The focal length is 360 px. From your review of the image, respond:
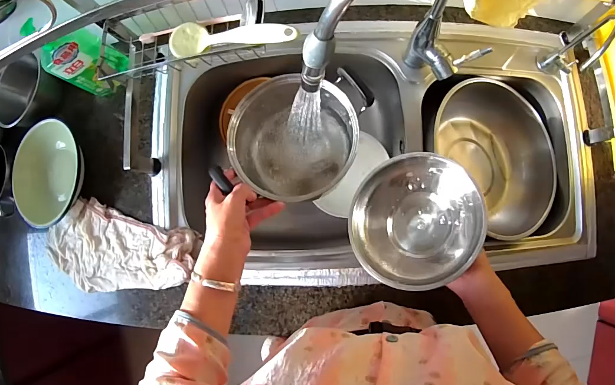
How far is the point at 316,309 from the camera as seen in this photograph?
574mm

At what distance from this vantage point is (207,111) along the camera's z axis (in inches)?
27.40

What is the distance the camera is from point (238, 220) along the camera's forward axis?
0.435 metres

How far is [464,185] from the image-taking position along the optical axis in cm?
45.6

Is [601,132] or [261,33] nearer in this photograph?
[261,33]

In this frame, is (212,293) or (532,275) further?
(532,275)

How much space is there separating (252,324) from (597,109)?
2.572 feet

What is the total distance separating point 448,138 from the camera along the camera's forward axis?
2.241 feet

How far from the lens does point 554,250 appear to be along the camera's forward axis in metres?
0.544

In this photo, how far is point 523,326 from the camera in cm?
37.5

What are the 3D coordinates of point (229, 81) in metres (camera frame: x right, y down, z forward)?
(-0.163, -0.232, 0.719)

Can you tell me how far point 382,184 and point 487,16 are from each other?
333 mm

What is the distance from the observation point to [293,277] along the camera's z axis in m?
0.587

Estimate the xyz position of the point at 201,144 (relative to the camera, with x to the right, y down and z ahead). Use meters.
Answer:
(-0.209, -0.096, 0.690)

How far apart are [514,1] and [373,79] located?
0.341 meters

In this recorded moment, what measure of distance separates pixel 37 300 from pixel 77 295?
0.192 m

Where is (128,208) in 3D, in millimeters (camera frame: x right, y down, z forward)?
(-338, 27, 621)

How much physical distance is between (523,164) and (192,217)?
2.164 feet

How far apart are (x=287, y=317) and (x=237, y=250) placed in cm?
21.4

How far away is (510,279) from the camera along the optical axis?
1.807ft

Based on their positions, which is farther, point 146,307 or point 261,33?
point 146,307
